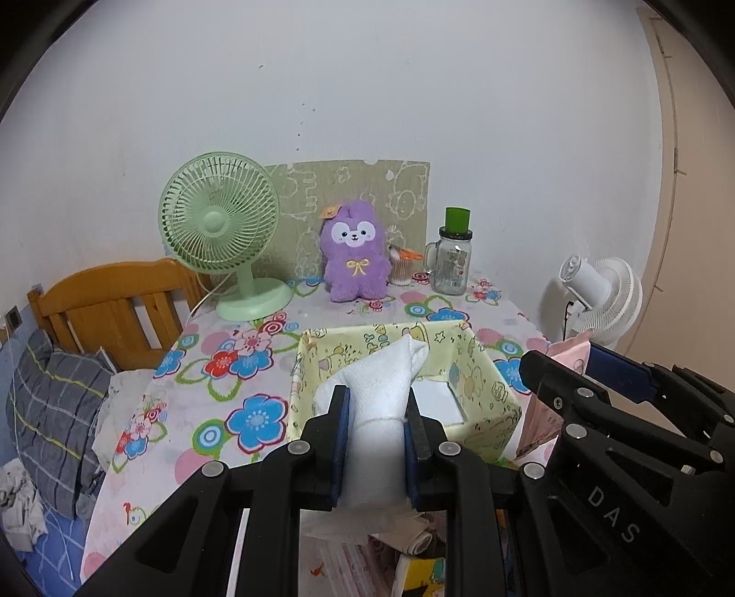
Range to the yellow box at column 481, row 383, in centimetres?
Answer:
Somewhere near 27.3cm.
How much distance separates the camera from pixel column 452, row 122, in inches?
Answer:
It's roughly 20.8in from the lens.
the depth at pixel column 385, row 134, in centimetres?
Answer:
53.3cm or so.
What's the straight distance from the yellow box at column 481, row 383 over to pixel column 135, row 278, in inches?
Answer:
It comes to 32.8in.
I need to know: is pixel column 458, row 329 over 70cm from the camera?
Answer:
No
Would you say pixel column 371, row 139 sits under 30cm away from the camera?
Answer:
No
